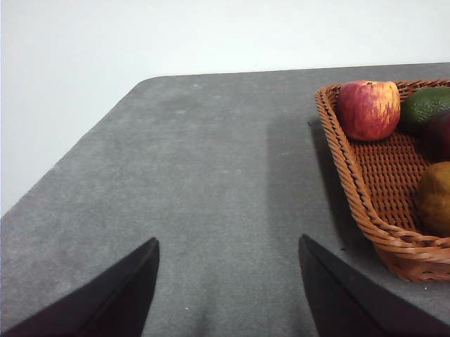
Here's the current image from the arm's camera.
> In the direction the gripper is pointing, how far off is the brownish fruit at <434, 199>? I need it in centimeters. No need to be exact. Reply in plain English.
12 cm.
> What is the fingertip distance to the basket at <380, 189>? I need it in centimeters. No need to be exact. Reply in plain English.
Looks like 24 cm.
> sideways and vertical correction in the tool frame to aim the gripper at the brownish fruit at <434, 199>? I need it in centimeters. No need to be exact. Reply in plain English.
It's 16 cm to the right and 4 cm down.
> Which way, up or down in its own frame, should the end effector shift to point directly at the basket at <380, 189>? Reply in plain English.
In gripper coordinates, the vertical direction toward the basket at <380, 189> is down.
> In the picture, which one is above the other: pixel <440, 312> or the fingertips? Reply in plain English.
In the picture, the fingertips are above pixel <440, 312>.
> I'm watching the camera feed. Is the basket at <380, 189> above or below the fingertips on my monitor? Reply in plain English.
The basket at <380, 189> appears above the fingertips in the frame.
